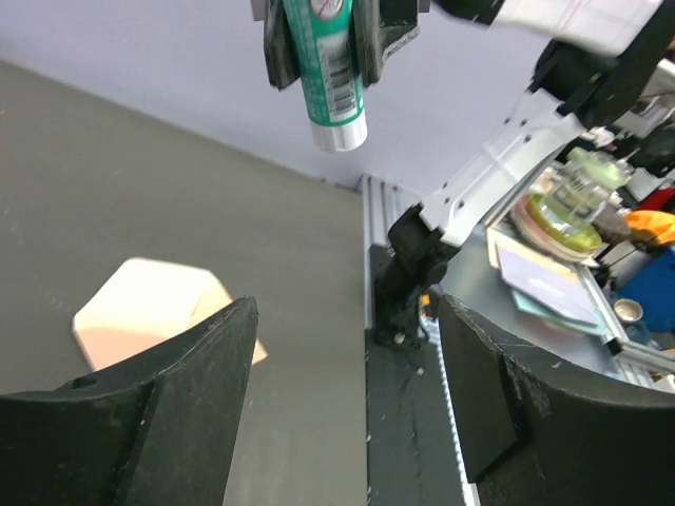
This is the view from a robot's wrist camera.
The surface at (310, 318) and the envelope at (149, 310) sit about 194 mm from each other.
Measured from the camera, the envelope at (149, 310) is 450 mm away.
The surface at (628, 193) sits 4226 mm from the camera.
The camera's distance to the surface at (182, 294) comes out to 481 mm.
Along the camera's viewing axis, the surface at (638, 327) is 2590 mm out.
